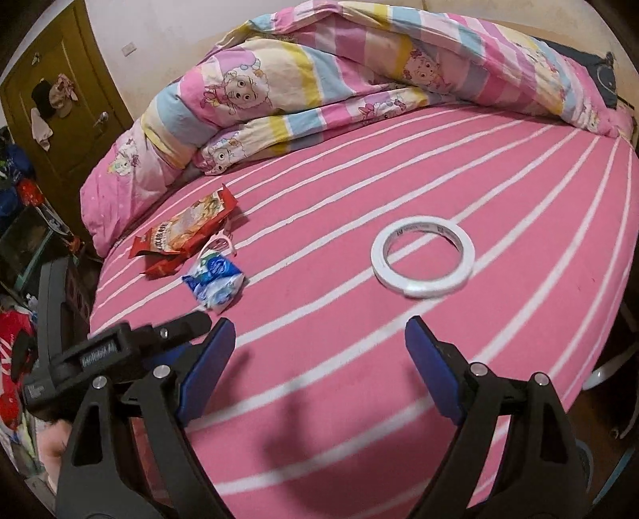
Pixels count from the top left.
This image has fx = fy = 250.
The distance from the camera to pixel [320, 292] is 232 millimeters.
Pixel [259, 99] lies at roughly 403 millimeters from the camera.
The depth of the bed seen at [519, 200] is 234 millimeters.
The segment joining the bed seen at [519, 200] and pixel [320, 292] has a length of 279 millimeters.
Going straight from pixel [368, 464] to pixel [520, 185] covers 370 millimeters.
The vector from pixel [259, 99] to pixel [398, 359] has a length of 487 millimeters.
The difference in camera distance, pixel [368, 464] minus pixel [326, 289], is -111 millimeters.
